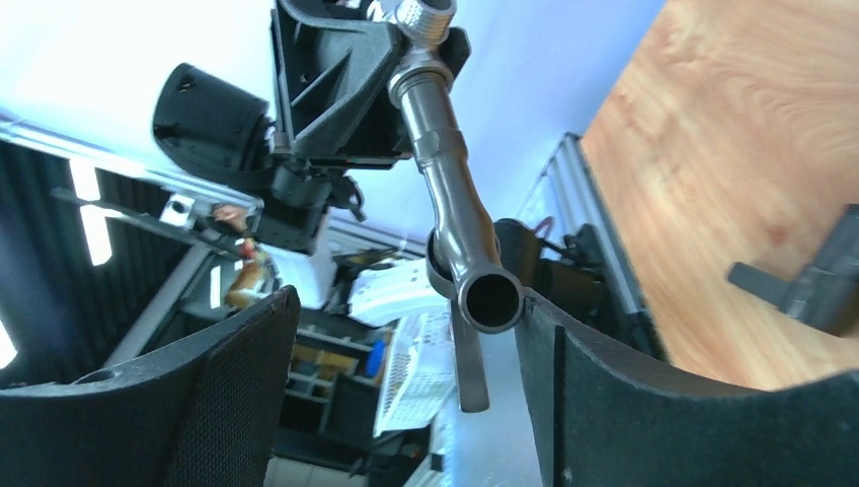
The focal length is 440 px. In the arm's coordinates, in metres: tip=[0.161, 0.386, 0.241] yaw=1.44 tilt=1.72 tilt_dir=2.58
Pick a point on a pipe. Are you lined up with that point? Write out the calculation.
Pipe: at (451, 203)
Going straight down, the gripper lands: right of the image
Offset right in the image ≈ 0.034 m (as if seen from straight overhead; perspective puts the point's pixel left of the landing spot)
Offset up in the image ≈ 0.012 m
Image right, in the arm's axes = (cos(yaw), sin(yaw)) = (cos(1.44), sin(1.44)) = (0.130, 0.991)
Image up, in the arm's axes = (-sin(yaw), cos(yaw)) = (-0.991, 0.130)
Move = offset right * image right + offset up * image up = 0.034 * (0.130, 0.991) + 0.012 * (-0.991, 0.130) = (-0.007, 0.035) m
Goal = tip + move = (0.161, 0.386) + (-0.007, 0.035) = (0.154, 0.421) m
Distance to move = sqrt((-0.007)^2 + 0.035^2) = 0.036 m
Lined up (within 0.02 m)? 0.036 >= 0.02, so no
